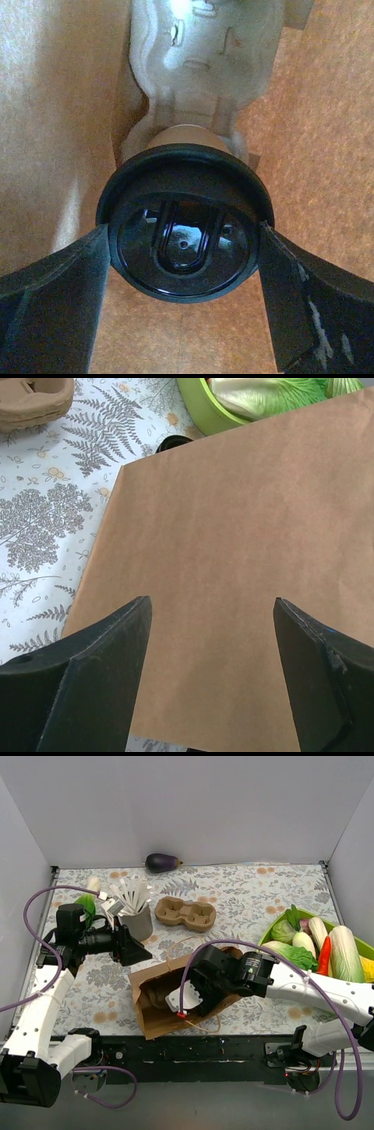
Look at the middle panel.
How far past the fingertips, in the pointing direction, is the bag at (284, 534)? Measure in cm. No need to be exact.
5 centimeters.
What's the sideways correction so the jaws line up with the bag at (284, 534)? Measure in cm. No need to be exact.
4 centimeters to the right.
